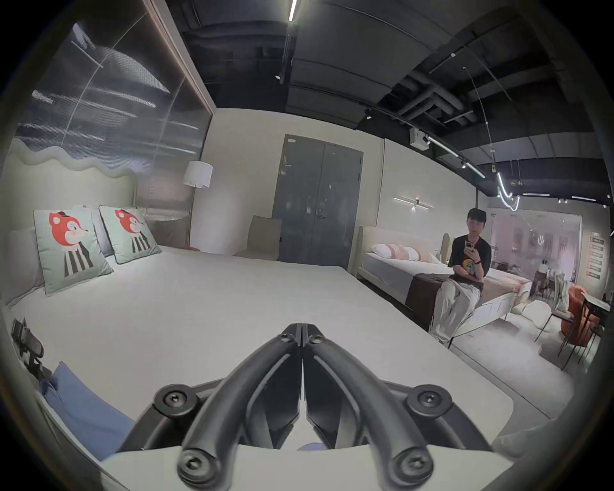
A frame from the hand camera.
### From the camera, how far is the surface at <361, 230>? No need to be exact. Answer in a sentence.
In this image, the depth of the surface at <361, 230> is roughly 305 cm.

### what's the real distance the surface at <361, 230> to the surface at <328, 96>
No need to be exact. Answer in a sentence.
The actual distance between the surface at <361, 230> and the surface at <328, 96> is close to 225 cm.

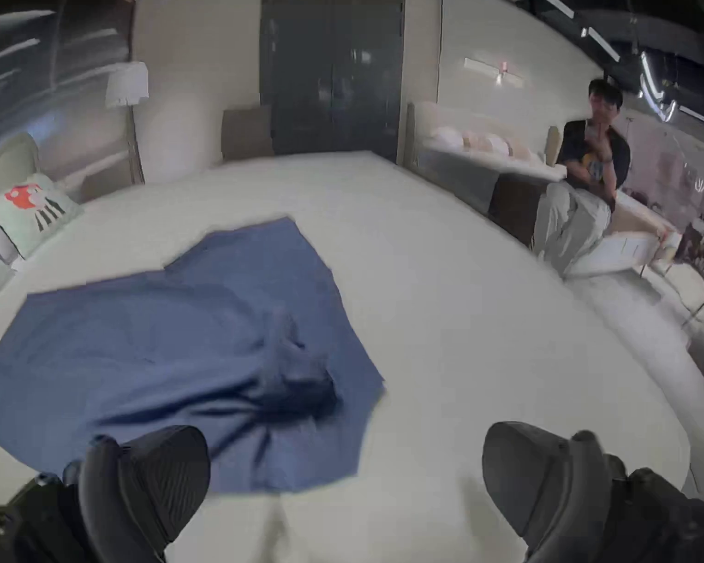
### From the camera, how far is the surface at <396, 106>? No need to be exact. Answer in a sentence.
In this image, the depth of the surface at <396, 106> is roughly 242 cm.

### what's the real distance the surface at <396, 106> to the surface at <410, 133>
No need to be exact. Answer in a sentence.
The actual distance between the surface at <396, 106> and the surface at <410, 133> is close to 35 cm.

